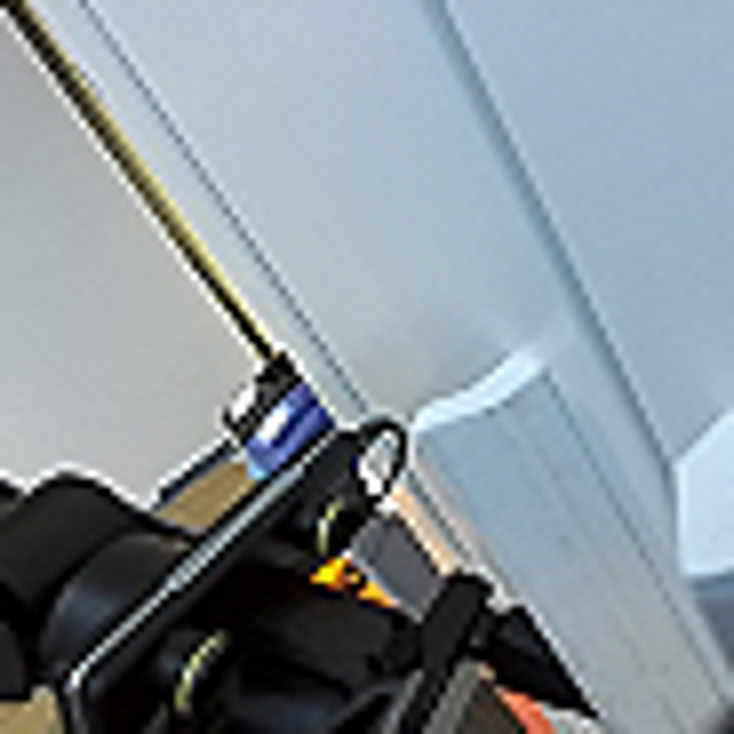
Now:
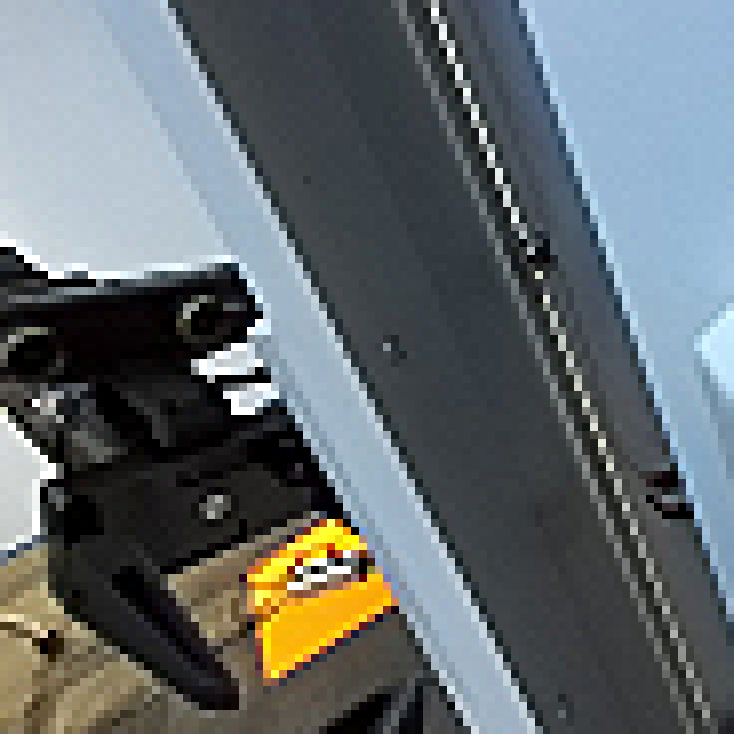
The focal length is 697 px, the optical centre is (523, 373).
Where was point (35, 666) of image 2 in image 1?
out of view
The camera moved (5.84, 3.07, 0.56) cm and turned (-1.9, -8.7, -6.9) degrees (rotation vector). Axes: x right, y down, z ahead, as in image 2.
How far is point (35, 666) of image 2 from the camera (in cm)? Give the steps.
In image 1: out of view, so can't triangulate
Estimated depth ≈ 215.0 cm
